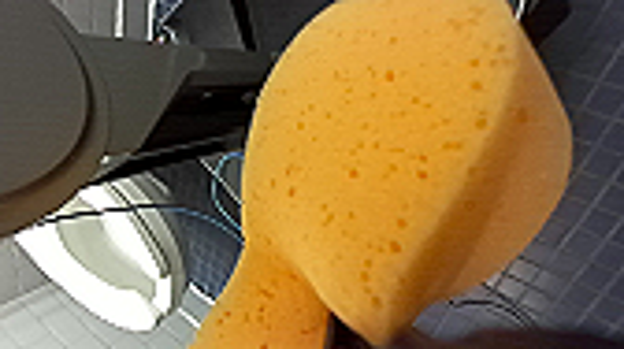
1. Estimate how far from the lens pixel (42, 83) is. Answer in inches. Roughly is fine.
Its depth is about 5 in.
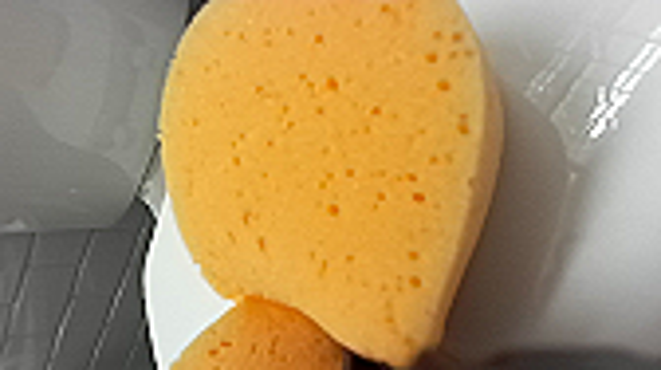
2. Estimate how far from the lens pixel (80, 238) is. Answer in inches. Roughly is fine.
Its depth is about 24 in.
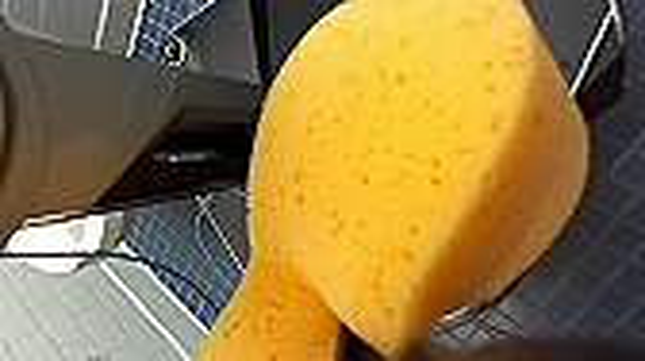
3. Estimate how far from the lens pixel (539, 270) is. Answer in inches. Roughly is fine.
Its depth is about 24 in.
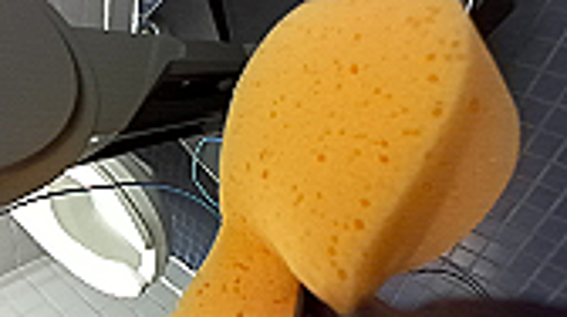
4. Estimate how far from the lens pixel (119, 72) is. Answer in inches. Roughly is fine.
Its depth is about 9 in.
